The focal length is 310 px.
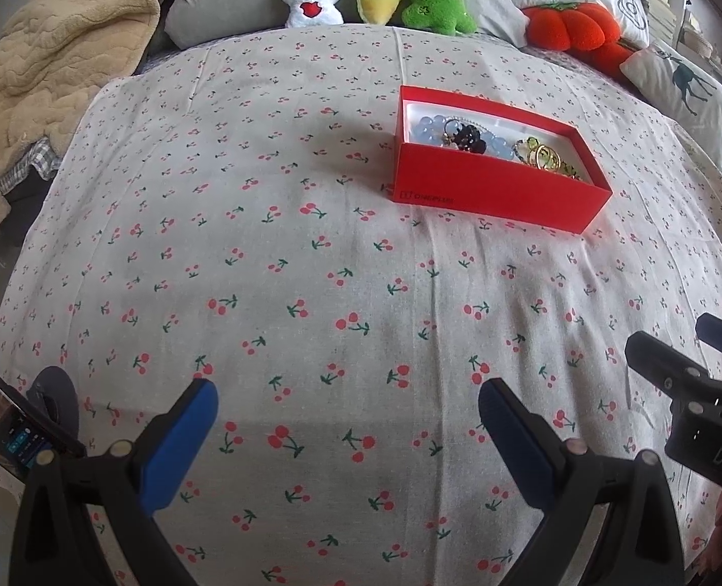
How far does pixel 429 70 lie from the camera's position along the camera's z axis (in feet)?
1.100

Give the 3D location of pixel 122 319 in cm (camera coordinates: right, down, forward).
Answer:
(-16.7, 1.8, 17.3)

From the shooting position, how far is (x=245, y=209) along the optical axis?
0.698 ft

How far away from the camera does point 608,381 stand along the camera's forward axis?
5.96 inches

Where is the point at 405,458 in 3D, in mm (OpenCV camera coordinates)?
(22, 79, 134)

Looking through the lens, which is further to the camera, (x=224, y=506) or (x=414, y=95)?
(x=414, y=95)

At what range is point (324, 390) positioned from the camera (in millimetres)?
156

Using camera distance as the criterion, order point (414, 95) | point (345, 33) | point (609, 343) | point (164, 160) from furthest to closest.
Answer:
point (345, 33) > point (164, 160) > point (414, 95) > point (609, 343)

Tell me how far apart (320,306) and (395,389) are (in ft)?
0.210

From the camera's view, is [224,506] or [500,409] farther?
[224,506]

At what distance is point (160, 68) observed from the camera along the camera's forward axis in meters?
0.348

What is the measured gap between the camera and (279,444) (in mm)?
137

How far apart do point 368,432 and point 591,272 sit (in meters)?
0.208

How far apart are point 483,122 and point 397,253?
157mm

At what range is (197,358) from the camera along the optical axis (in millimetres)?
161

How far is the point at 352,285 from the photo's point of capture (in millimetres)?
187

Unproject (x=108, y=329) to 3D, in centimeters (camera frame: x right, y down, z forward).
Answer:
(-18.0, 2.6, 16.9)

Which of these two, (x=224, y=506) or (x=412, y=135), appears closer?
(x=224, y=506)

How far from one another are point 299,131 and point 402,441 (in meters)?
0.275

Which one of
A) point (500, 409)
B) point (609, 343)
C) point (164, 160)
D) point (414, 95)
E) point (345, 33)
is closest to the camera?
point (500, 409)

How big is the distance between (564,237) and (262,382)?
24.8cm

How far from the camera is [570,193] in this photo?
0.190m

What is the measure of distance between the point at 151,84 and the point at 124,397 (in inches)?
19.62
